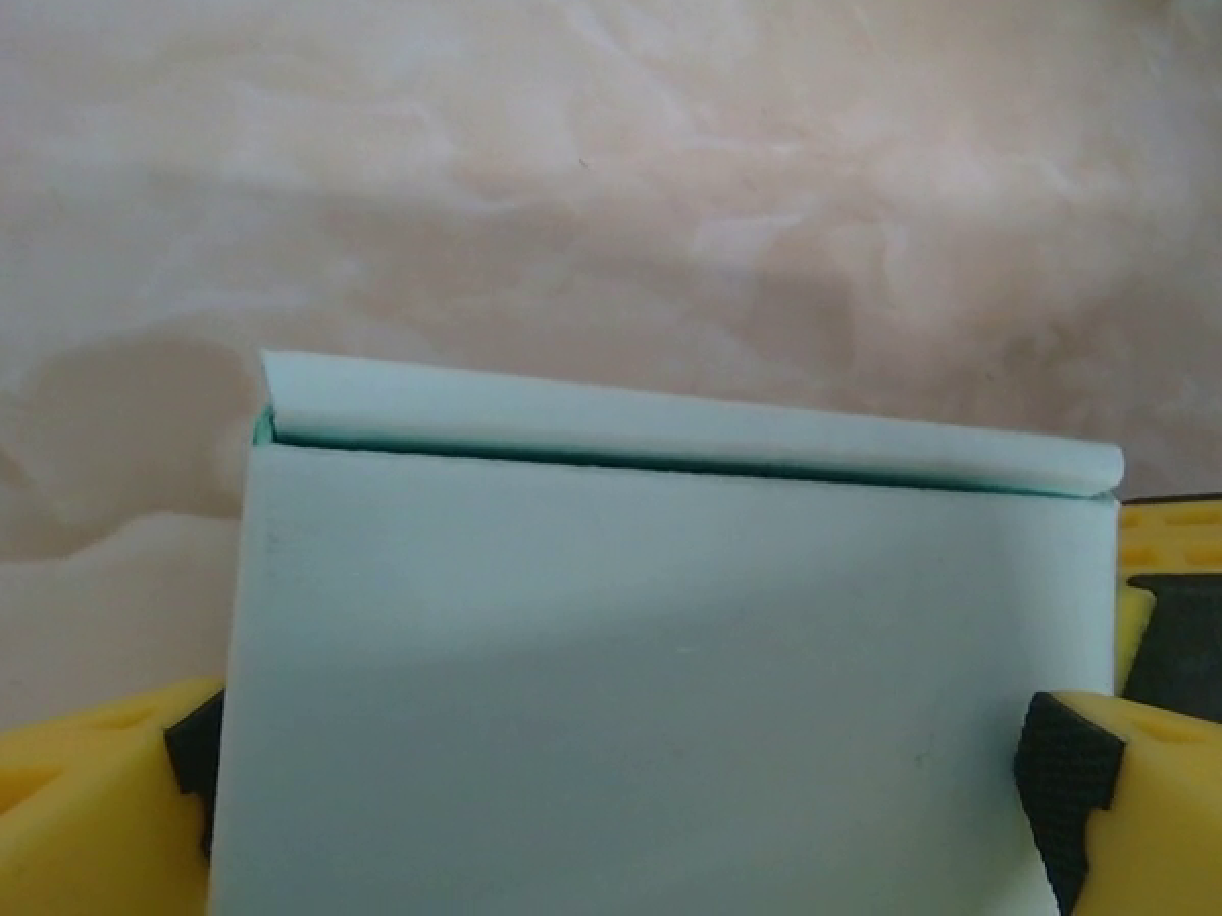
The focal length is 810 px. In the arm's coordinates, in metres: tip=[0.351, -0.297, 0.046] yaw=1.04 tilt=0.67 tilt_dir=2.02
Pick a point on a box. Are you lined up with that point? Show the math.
Box: pixel (582, 649)
Going straight down, the gripper lands at: (646, 726)
Gap right in the picture ≈ -0.015 m
Gap up in the picture ≈ 0.013 m
Picture right, in the arm's axes = (cos(yaw), sin(yaw)) = (cos(1.04), sin(1.04)) = (0.506, 0.862)
Picture up, in the arm's axes = (-sin(yaw), cos(yaw)) = (-0.862, 0.506)
Move = gap right · picture right + gap up · picture up = -0.015 · (0.506, 0.862) + 0.013 · (-0.862, 0.506) = (-0.019, -0.006) m
Target = tip + move = (0.351, -0.297) + (-0.019, -0.006) = (0.332, -0.303) m
Length of the move = √((-0.019)² + (-0.006)²) = 0.01992 m
Lined up (within 0.02 m)? 0.01992 < 0.02, so yes
